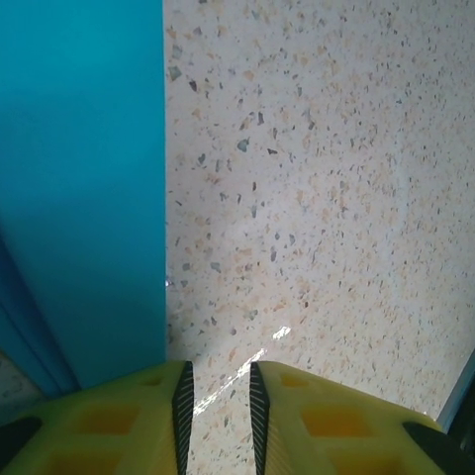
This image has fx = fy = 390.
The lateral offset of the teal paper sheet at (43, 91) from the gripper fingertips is 0.030 m to the left.
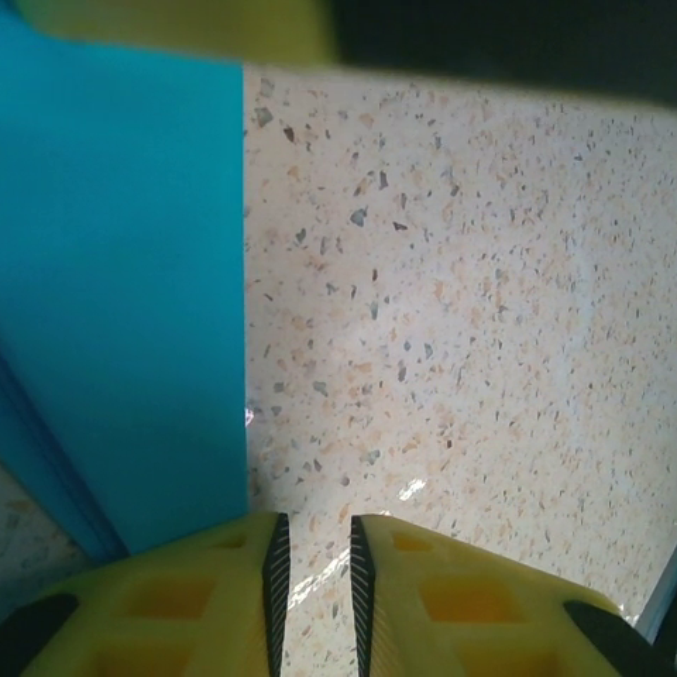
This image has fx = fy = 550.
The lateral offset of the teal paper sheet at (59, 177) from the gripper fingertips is 0.032 m to the left.
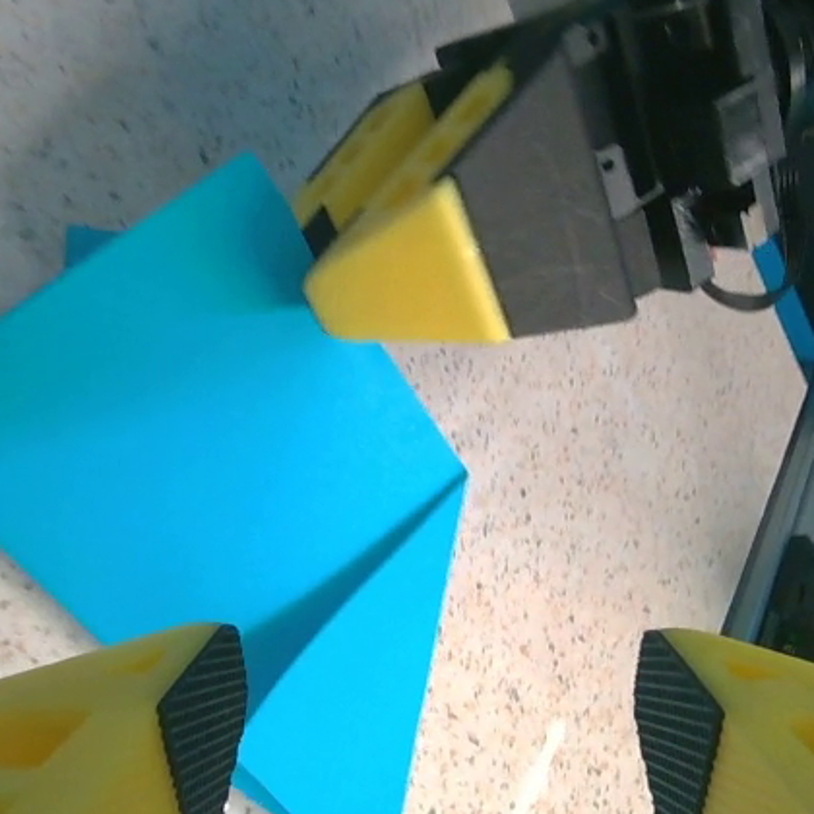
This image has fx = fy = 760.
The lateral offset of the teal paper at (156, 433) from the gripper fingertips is 0.062 m to the left.
